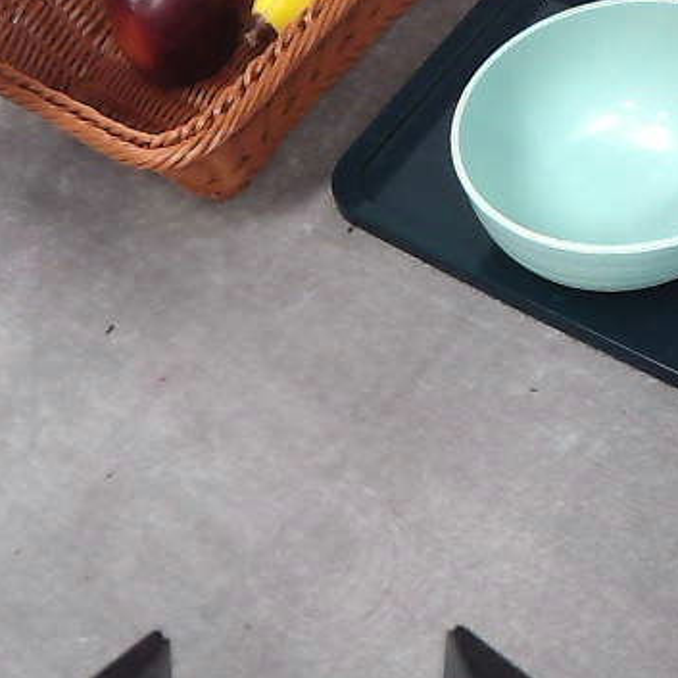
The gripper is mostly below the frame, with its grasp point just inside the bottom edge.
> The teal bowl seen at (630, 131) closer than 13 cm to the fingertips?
No.
